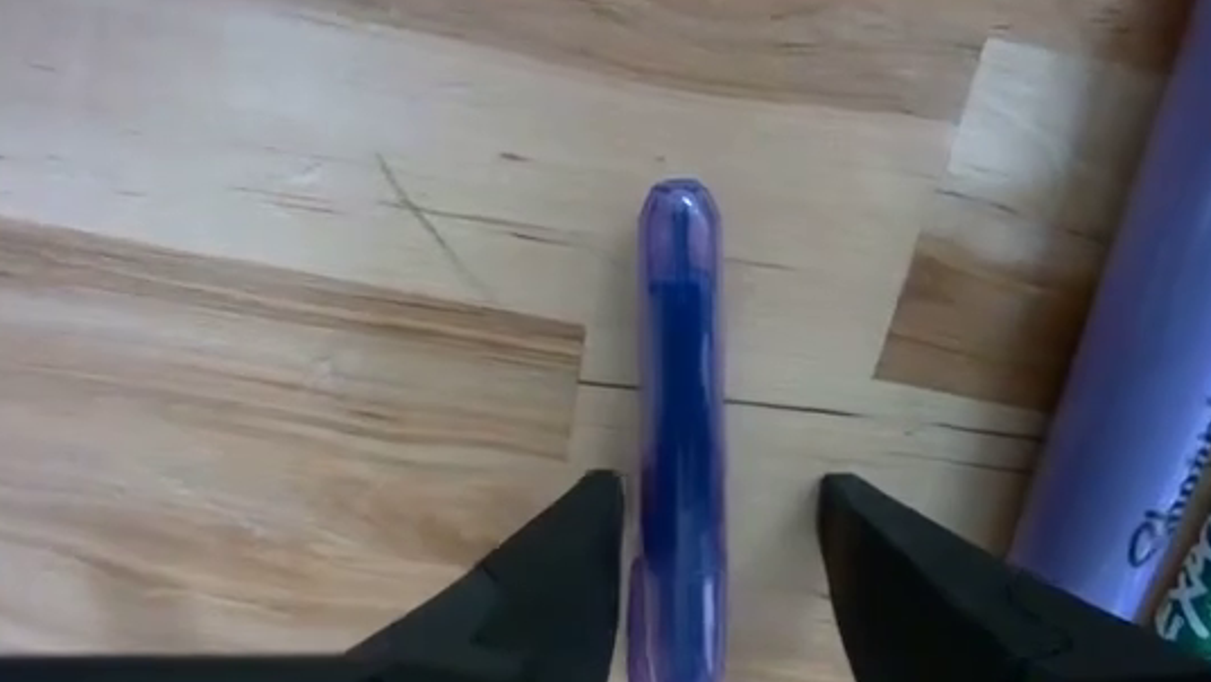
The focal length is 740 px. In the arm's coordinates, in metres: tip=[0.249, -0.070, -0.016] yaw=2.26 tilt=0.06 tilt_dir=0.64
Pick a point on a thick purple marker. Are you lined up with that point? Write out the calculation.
Thick purple marker: pixel (1191, 310)
Spot straight below the gripper: (734, 511)
Error right in the picture ≈ 0.048 m
Error up in the picture ≈ 0.035 m
Picture right, in the arm's axes = (cos(yaw), sin(yaw)) = (cos(2.26), sin(2.26)) = (-0.636, 0.772)
Picture up, in the arm's axes = (-sin(yaw), cos(yaw)) = (-0.772, -0.636)
Move = error right × picture right + error up × picture up = 0.048 × (-0.636, 0.772) + 0.035 × (-0.772, -0.636) = (-0.058, 0.015) m
Target = tip + move = (0.249, -0.070) + (-0.058, 0.015) = (0.191, -0.055) m
Distance to move = √((-0.058)² + 0.015²) = 0.060 m
Lined up (within 0.02 m)? 0.060 ≥ 0.02, so no
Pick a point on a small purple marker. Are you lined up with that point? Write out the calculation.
Small purple marker: pixel (676, 443)
Spot straight below the gripper: (734, 511)
Error right in the picture ≈ -0.009 m
Error up in the picture ≈ 0.019 m
Picture right, in the arm's axes = (cos(yaw), sin(yaw)) = (cos(2.26), sin(2.26)) = (-0.636, 0.772)
Picture up, in the arm's axes = (-sin(yaw), cos(yaw)) = (-0.772, -0.636)
Move = error right × picture right + error up × picture up = -0.009 × (-0.636, 0.772) + 0.019 × (-0.772, -0.636) = (-0.009, -0.019) m
Target = tip + move = (0.249, -0.070) + (-0.009, -0.019) = (0.240, -0.089) m
Distance to move = √((-0.009)² + (-0.019)²) = 0.021 m
Lined up (within 0.02 m)? 0.021 ≥ 0.02, so no
